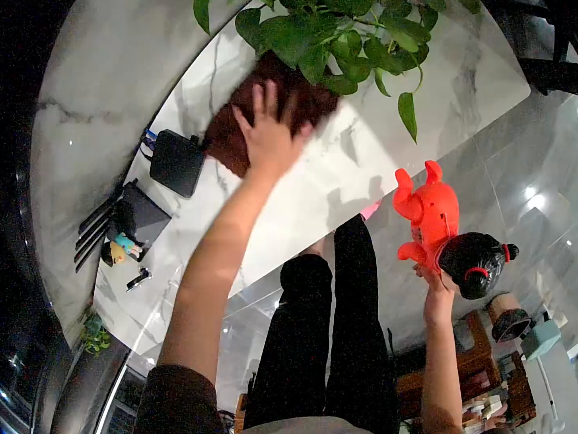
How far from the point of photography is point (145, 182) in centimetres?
45.8

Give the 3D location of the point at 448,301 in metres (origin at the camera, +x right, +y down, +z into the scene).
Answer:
(0.211, 0.113, 0.261)

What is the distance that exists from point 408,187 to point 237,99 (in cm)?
28.6

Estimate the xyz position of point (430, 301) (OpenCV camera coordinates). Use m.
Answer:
(0.193, 0.116, 0.280)

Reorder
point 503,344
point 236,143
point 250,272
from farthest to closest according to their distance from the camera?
point 503,344 → point 250,272 → point 236,143

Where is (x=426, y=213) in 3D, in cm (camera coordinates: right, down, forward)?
(15.3, -0.6, 24.3)

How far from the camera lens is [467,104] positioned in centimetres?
28.5

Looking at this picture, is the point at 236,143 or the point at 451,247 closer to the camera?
the point at 451,247

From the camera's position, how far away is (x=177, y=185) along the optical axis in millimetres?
457

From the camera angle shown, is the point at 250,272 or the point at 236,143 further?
the point at 250,272

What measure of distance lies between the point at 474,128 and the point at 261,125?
35.5cm

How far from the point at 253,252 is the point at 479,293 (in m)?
0.410

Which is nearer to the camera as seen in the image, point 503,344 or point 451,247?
point 451,247

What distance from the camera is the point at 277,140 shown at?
350 millimetres

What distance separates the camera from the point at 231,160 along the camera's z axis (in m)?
0.414

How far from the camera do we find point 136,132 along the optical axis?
39.7 centimetres

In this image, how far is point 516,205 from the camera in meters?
0.707

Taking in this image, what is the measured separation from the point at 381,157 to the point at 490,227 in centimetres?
80.6

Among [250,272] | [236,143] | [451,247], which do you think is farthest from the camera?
[250,272]

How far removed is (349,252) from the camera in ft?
2.521

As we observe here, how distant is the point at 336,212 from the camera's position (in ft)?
1.420

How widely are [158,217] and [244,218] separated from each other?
0.308 m

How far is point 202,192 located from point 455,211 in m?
0.427
